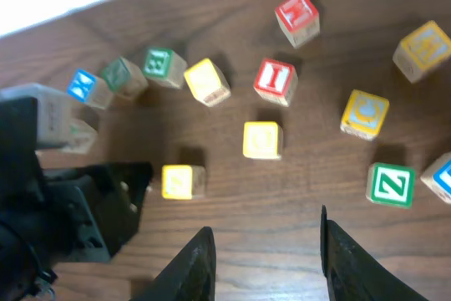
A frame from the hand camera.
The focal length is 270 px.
Query: Question for the scene: gripper goes 60 millimeters ahead in its facing direction — is the yellow block at (428, 45) still beyond it?
A) No
B) Yes
Result: B
Query: For a straight-on approach to the yellow block at (428, 45), what lateral and vertical repositioning does the gripper need first?
A) 130 millimeters to the left, then 58 millimeters up
B) 130 millimeters to the right, then 58 millimeters down
C) 130 millimeters to the right, then 58 millimeters up
D) 130 millimeters to the left, then 58 millimeters down
Result: C
Query: What's the approach-axis offset to the yellow cube at (367, 107) from the fingertips?
A) 141 millimeters
B) 49 millimeters
C) 83 millimeters
D) 29 millimeters
Result: A
Query: How far apart are the jaw tips and the red-framed cube at (276, 79)?
A) 329 millimeters
B) 174 millimeters
C) 622 millimeters
D) 92 millimeters
Result: B
Query: To point the jaws dead-on at the yellow cube at (367, 107), how much should they move horizontally and vertically in the gripper's own frame?
A) 84 millimeters to the right, then 11 millimeters up
B) 84 millimeters to the left, then 11 millimeters up
Result: A
